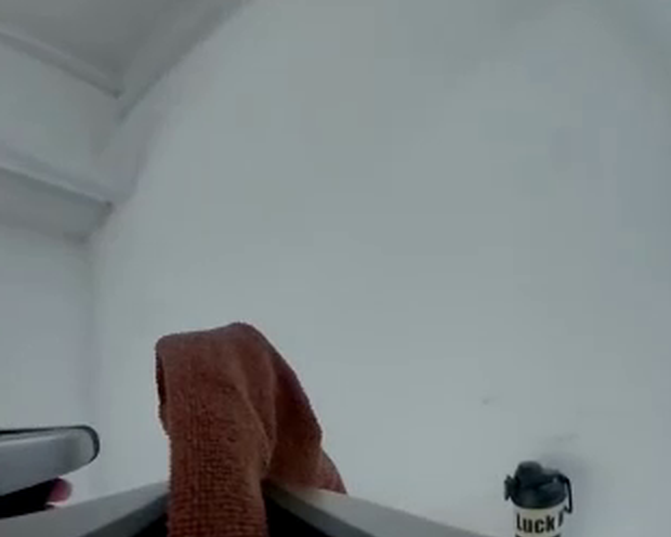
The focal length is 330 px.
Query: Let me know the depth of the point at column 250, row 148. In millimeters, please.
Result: 954
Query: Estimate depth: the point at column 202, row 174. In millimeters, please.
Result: 1034
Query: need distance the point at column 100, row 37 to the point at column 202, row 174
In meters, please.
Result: 1.684
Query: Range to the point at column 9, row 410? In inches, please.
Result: 31.8
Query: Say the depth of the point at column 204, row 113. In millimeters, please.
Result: 1112
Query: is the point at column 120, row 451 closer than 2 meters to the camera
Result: yep
